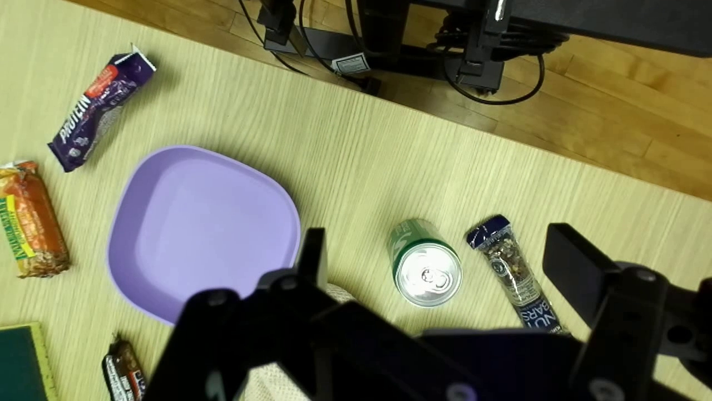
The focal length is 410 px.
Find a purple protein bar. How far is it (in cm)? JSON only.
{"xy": [103, 108], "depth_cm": 39.5}
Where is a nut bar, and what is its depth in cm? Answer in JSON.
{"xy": [517, 273], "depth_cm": 40.8}
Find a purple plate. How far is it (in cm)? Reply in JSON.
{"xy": [205, 223], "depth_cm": 43.4}
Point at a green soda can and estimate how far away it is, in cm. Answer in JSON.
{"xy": [416, 239], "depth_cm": 33.5}
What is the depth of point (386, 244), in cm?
43.1
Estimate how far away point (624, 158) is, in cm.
110.3
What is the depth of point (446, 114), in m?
1.113
